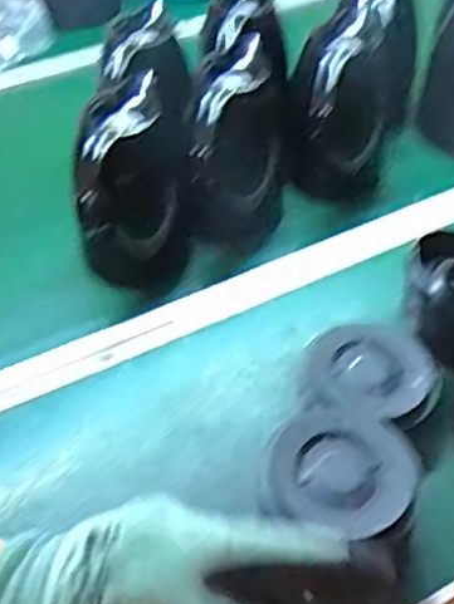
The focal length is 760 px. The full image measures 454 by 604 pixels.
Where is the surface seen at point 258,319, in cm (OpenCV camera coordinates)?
(3.4, 1.8, 82.7)

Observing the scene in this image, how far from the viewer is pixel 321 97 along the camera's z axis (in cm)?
81.5

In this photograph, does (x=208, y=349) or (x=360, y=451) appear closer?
(x=360, y=451)

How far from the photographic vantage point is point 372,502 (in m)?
0.605

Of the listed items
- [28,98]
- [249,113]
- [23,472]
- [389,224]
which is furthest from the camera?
[28,98]

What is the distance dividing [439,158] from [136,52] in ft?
1.400

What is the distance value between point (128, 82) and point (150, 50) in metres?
0.102

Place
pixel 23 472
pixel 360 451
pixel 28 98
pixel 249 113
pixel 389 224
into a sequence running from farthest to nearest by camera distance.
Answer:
pixel 28 98
pixel 389 224
pixel 249 113
pixel 23 472
pixel 360 451

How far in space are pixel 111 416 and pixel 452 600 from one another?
33.2 cm

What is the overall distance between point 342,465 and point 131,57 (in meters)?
0.501

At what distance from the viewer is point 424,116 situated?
1050 mm

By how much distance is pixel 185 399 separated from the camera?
76.5 centimetres

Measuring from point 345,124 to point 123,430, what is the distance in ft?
1.433

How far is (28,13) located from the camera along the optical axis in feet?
3.701

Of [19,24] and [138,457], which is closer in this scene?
[138,457]

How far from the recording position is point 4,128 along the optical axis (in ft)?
3.523

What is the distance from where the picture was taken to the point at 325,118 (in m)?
0.829

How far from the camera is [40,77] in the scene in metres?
1.133

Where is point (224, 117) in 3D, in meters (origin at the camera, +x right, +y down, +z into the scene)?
(-0.002, -0.190, 0.768)

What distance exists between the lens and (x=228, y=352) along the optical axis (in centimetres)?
80.0

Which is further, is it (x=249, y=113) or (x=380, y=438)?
(x=249, y=113)

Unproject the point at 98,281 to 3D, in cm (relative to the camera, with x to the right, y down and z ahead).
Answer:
(-14.4, -2.3, 85.1)

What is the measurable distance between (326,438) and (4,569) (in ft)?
1.166
